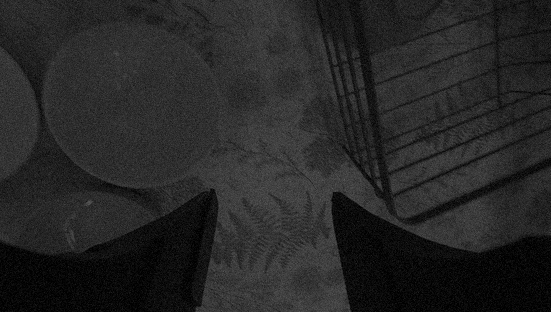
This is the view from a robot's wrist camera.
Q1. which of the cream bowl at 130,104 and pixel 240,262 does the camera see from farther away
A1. pixel 240,262

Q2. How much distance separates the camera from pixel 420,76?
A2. 31.3 centimetres

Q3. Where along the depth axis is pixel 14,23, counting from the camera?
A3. 21.9 centimetres

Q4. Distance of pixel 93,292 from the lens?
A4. 5.4 centimetres

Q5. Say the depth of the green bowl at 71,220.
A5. 25.2 centimetres

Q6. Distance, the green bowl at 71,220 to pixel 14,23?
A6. 16.7 centimetres

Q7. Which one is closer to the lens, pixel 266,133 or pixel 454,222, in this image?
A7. pixel 266,133

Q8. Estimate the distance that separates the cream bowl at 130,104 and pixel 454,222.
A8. 42.5 centimetres

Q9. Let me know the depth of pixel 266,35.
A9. 26.4 centimetres

